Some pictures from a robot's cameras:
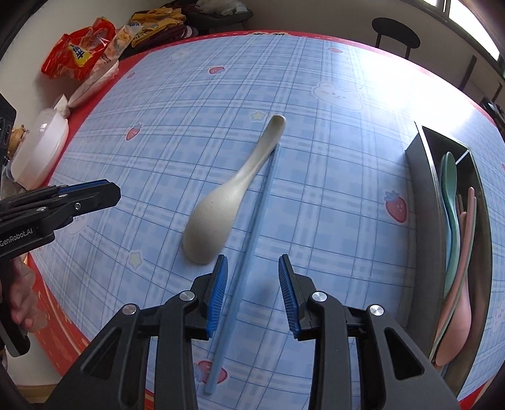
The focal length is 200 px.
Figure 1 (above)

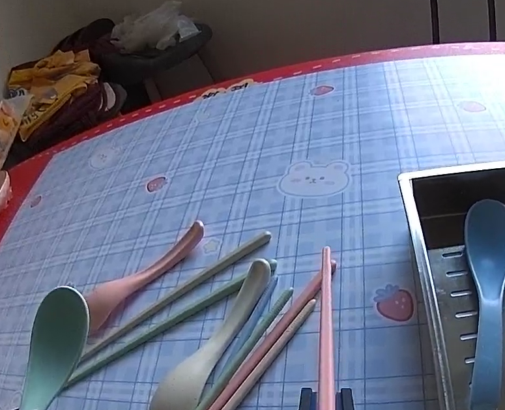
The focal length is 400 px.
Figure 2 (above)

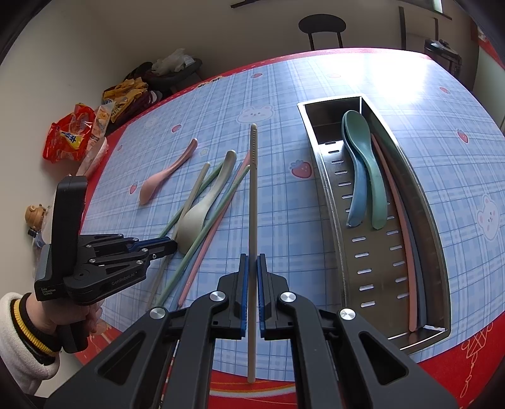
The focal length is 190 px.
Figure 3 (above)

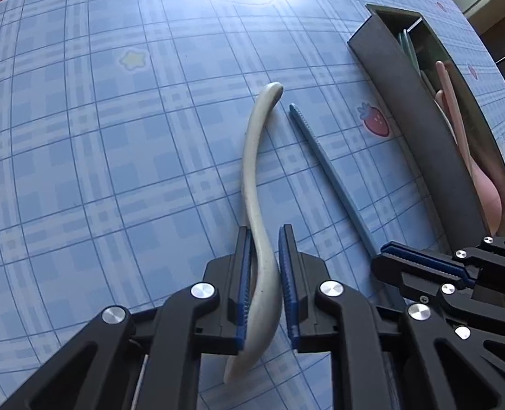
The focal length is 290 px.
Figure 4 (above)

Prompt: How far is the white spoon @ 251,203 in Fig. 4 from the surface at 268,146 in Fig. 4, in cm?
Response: 4.3 cm

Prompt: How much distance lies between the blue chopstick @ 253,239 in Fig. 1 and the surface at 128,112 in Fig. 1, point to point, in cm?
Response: 29.2 cm

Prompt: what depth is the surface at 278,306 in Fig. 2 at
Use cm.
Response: 27.3 cm

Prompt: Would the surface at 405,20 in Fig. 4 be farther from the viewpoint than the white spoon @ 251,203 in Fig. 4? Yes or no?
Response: Yes

